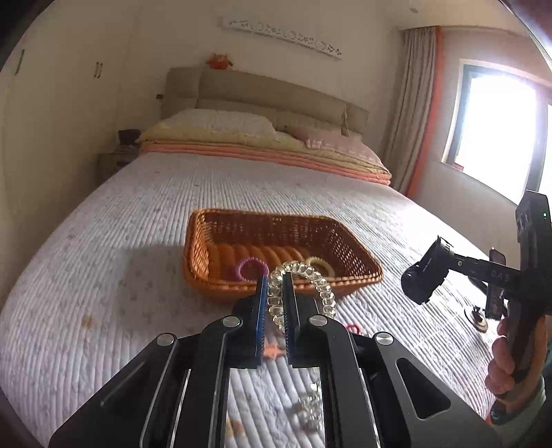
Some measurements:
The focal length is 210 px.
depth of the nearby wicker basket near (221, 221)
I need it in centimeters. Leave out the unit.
36.1
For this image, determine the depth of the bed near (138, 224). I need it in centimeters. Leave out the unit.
36.9
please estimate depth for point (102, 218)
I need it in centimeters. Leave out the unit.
35.1
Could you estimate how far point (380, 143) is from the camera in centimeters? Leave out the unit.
210.4
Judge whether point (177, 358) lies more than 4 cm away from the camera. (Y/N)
Y
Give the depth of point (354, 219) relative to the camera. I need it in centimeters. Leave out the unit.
64.9
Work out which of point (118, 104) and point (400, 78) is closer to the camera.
point (118, 104)
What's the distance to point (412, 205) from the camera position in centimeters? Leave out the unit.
113.5
